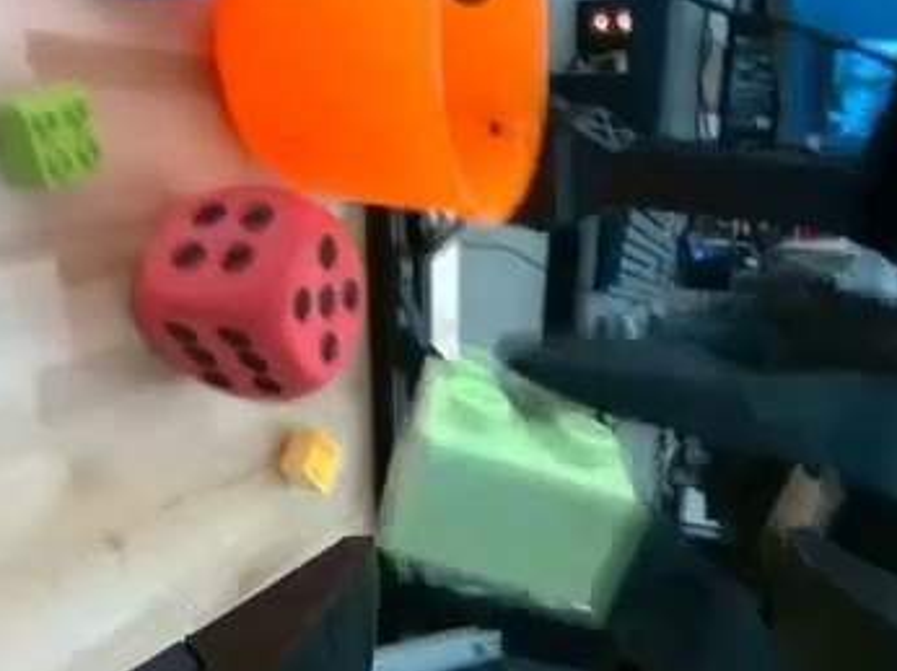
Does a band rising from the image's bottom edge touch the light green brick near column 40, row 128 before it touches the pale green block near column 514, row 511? no
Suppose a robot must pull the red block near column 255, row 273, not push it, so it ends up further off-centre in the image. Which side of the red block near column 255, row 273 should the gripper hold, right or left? left
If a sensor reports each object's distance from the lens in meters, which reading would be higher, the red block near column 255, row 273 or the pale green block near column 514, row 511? the red block
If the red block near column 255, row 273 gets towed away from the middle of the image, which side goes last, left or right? right
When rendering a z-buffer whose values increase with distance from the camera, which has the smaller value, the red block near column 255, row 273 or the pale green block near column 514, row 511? the pale green block
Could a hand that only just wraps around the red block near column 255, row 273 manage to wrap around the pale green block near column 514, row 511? yes
